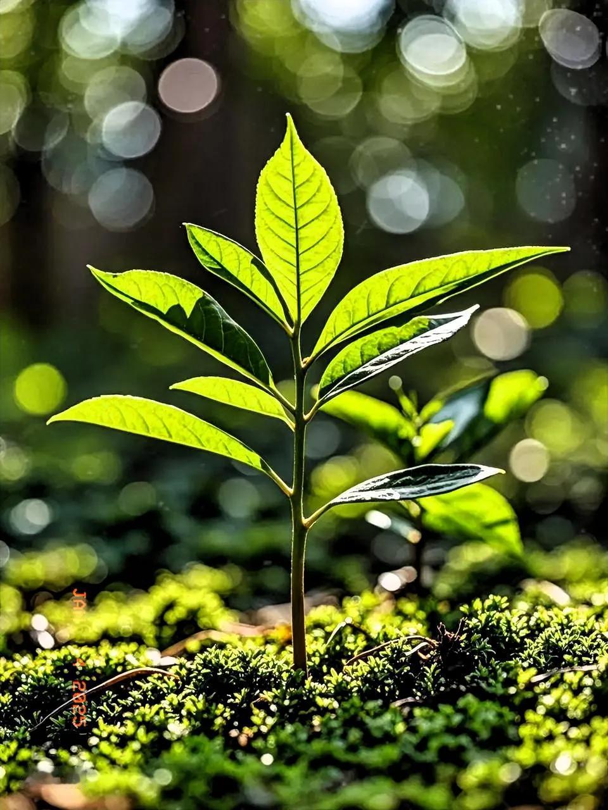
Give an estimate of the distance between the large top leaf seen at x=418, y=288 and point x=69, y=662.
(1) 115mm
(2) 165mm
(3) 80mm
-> 2
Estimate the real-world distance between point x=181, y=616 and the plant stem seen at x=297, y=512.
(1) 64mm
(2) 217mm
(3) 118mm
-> 3
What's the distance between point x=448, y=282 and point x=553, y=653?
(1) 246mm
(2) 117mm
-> 2
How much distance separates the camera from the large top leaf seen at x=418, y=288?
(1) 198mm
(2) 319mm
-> 2
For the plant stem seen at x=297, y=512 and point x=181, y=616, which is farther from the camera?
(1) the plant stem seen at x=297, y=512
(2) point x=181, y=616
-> 2
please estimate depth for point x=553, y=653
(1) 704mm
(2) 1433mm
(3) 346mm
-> 3
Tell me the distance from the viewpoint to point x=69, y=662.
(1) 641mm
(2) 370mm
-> 2
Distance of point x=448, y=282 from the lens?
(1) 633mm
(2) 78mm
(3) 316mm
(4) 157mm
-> 3
